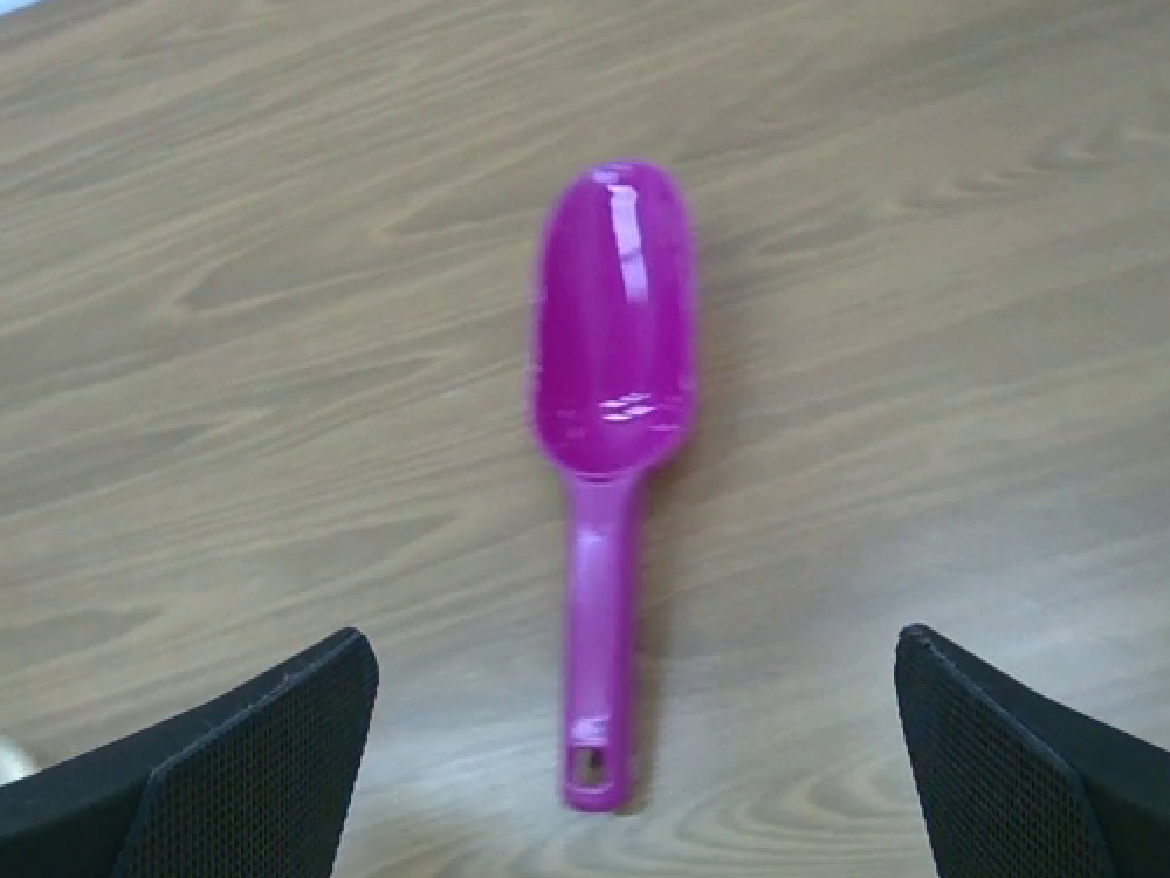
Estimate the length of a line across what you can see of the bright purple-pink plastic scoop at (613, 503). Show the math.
Real size ≈ 22.5 cm
Edges: (613, 162), (613, 808)
Size in pixels = 808 - 162 = 646 px
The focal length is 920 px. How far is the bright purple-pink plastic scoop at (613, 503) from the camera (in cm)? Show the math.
Depth = focal length * real size / size in pixels = 920 * 22.5 / 646 = 32.0 cm
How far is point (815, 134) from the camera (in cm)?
38.5
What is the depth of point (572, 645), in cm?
30.6
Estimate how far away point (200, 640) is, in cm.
37.5
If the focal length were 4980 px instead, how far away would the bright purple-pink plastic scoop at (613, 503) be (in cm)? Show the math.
Depth = focal length * real size / size in pixels = 4980 * 22.5 / 646 = 173.5 cm
